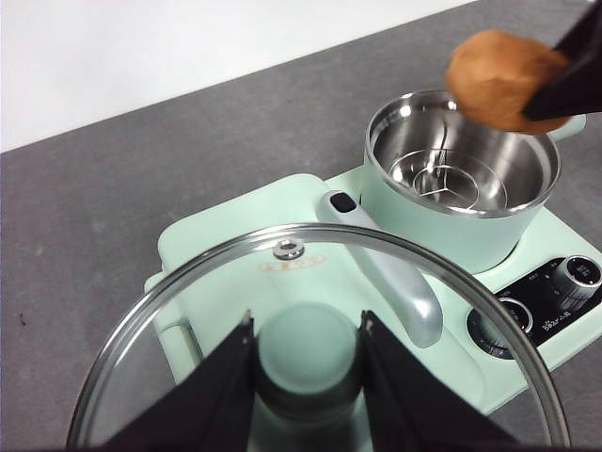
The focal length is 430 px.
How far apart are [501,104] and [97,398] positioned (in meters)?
0.206

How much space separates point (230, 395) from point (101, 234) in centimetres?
44.8

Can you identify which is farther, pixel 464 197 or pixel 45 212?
pixel 45 212

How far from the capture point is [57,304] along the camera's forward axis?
0.425m

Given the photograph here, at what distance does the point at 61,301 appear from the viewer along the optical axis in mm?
426

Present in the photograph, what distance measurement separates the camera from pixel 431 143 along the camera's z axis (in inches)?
16.69

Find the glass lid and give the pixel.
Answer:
(310,330)

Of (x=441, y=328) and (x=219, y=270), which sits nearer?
(x=441, y=328)

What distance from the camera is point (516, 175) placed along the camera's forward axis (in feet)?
1.304

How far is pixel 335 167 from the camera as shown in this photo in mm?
547

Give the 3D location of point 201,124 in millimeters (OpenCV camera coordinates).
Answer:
(-150, -143, 603)

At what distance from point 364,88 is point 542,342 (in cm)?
44.8

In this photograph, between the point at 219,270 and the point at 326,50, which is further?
the point at 326,50

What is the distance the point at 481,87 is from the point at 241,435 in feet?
0.587

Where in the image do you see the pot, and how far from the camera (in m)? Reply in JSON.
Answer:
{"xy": [461, 180], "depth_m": 0.418}

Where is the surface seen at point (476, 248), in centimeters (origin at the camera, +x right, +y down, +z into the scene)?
(13.5, 1.7, 34.4)

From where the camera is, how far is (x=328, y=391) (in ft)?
0.336

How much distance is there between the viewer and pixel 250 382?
108mm

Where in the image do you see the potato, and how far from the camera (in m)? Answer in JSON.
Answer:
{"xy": [499, 77], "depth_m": 0.194}

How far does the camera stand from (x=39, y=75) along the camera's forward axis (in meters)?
0.534
